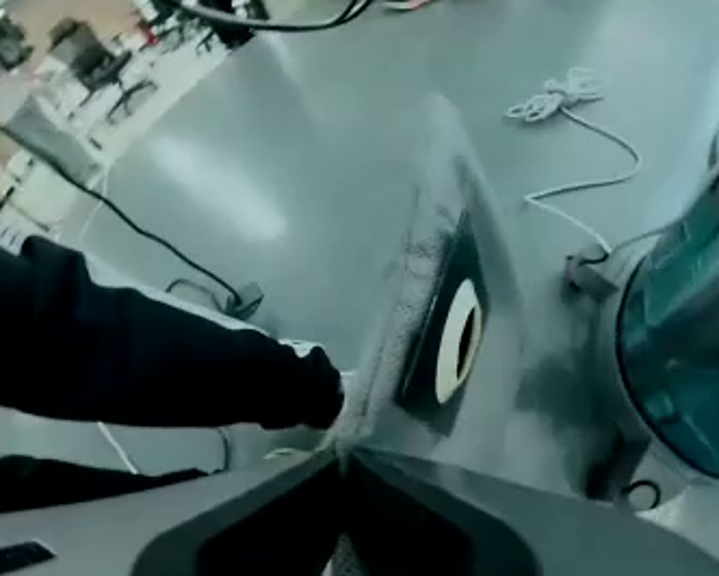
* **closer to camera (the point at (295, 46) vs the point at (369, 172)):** the point at (369, 172)
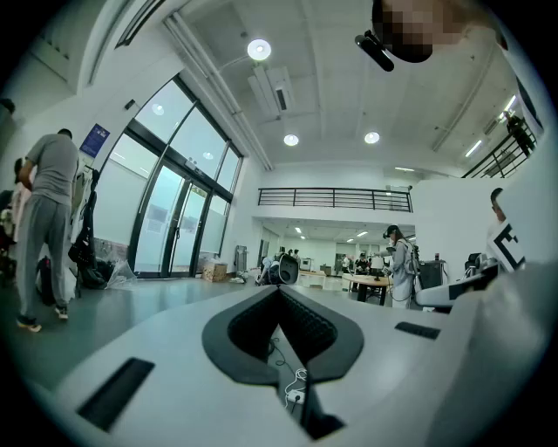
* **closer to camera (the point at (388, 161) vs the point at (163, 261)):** the point at (163, 261)
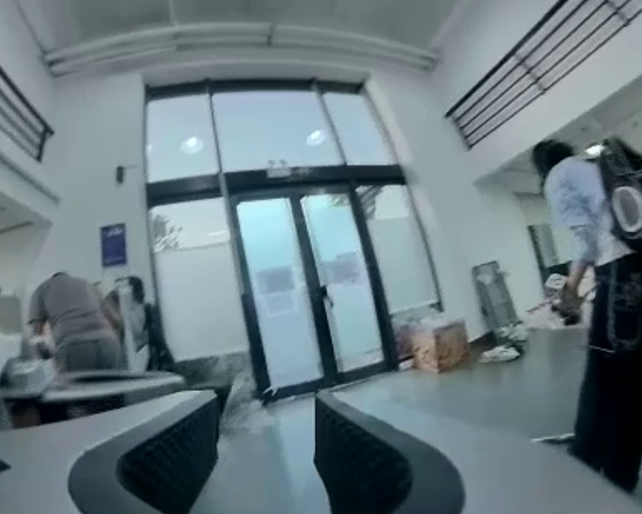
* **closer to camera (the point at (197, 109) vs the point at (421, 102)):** the point at (197, 109)
